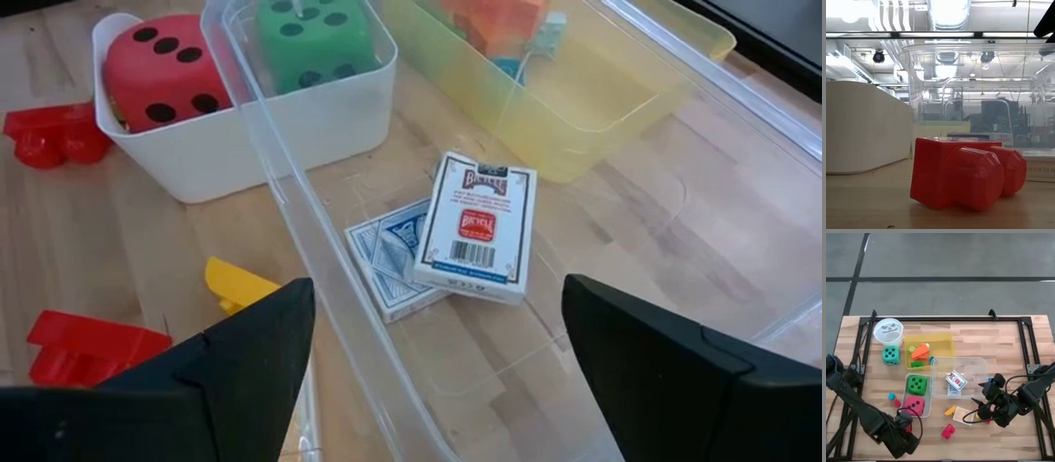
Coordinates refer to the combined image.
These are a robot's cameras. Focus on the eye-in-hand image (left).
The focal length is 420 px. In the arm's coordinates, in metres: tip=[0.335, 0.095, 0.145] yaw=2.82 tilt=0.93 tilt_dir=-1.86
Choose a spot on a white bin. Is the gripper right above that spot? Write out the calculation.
White bin: pixel (296, 138)
Spot straight below the gripper: (442, 407)
Offset right in the image ≈ -0.096 m
Offset up in the image ≈ 0.170 m
Image right, in the arm's axes = (cos(yaw), sin(yaw)) = (cos(2.82), sin(2.82)) = (-0.949, 0.316)
Image up, in the arm's axes = (-sin(yaw), cos(yaw)) = (-0.316, -0.949)
Move = offset right × image right + offset up × image up = -0.096 × (-0.949, 0.316) + 0.170 × (-0.316, -0.949) = (0.037, -0.192) m
New position = tip + move = (0.335, 0.095) + (0.037, -0.192) = (0.372, -0.097) m
Distance to move = √(0.037² + (-0.192)²) = 0.196 m
Lined up (within 0.02 m)? 0.196 ≥ 0.02, so no
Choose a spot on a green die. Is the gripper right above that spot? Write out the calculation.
Green die: pixel (315, 26)
Spot straight below the gripper: (442, 407)
Offset right in the image ≈ -0.081 m
Offset up in the image ≈ 0.239 m
Image right, in the arm's axes = (cos(yaw), sin(yaw)) = (cos(2.82), sin(2.82)) = (-0.949, 0.316)
Image up, in the arm's axes = (-sin(yaw), cos(yaw)) = (-0.316, -0.949)
Move = offset right × image right + offset up × image up = -0.081 × (-0.949, 0.316) + 0.239 × (-0.316, -0.949) = (0.001, -0.252) m
New position = tip + move = (0.335, 0.095) + (0.001, -0.252) = (0.336, -0.157) m
Distance to move = √(0.001² + (-0.252)²) = 0.252 m
Lined up (within 0.02 m)? 0.252 ≥ 0.02, so no
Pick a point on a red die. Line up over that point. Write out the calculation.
Red die: pixel (167, 74)
Spot straight below the gripper: (442, 407)
Offset right in the image ≈ -0.171 m
Offset up in the image ≈ 0.187 m
Image right, in the arm's axes = (cos(yaw), sin(yaw)) = (cos(2.82), sin(2.82)) = (-0.949, 0.316)
Image up, in the arm's axes = (-sin(yaw), cos(yaw)) = (-0.316, -0.949)
Move = offset right × image right + offset up × image up = -0.171 × (-0.949, 0.316) + 0.187 × (-0.316, -0.949) = (0.103, -0.231) m
New position = tip + move = (0.335, 0.095) + (0.103, -0.231) = (0.438, -0.136) m
Distance to move = √(0.103² + (-0.231)²) = 0.253 m
Lined up before the move (within 0.02 m)? 0.253 ≥ 0.02, so no
